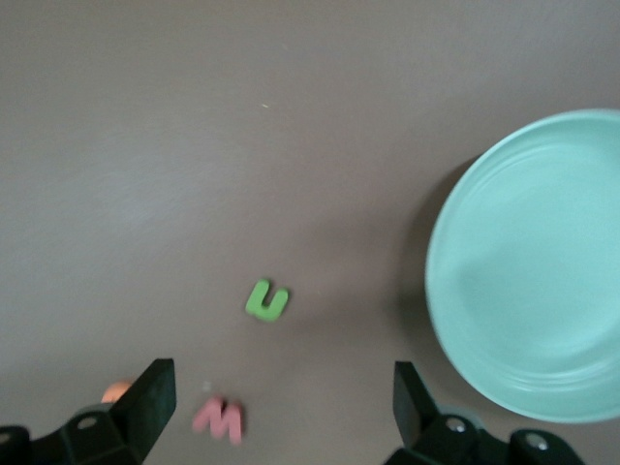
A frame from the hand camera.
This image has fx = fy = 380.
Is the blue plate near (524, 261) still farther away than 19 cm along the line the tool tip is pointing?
No.
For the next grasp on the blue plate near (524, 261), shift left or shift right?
Right.
